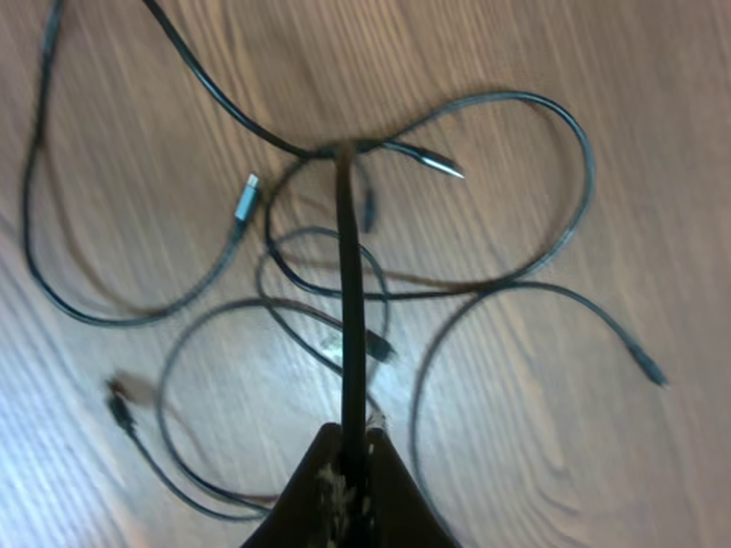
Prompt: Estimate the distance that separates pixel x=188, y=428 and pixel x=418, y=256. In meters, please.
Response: 0.186

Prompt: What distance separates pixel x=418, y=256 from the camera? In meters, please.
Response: 0.332

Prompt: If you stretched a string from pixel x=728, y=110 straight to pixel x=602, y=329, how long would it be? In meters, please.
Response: 0.188

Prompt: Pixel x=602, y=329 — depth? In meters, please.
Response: 0.360

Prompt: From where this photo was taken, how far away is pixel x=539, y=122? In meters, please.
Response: 0.340

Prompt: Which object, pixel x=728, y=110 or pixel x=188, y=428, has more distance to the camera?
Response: pixel x=728, y=110

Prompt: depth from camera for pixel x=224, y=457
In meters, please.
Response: 0.319

